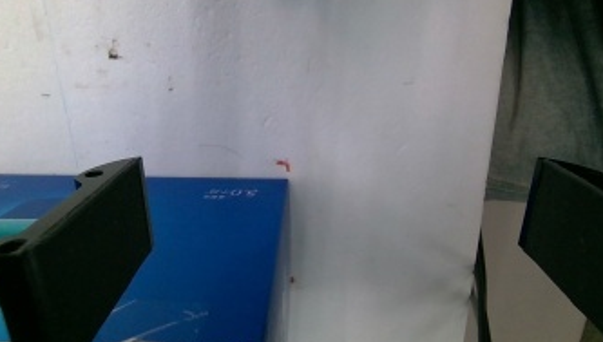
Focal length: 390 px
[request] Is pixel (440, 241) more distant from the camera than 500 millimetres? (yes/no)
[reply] no
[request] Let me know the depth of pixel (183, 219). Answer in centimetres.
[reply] roughly 22.1 centimetres
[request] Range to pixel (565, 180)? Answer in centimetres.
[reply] roughly 8.5 centimetres
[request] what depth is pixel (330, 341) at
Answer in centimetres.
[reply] roughly 32.9 centimetres
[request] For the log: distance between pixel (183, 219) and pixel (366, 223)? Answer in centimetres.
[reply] roughly 13.6 centimetres
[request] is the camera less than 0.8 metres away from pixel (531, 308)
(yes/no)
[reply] no
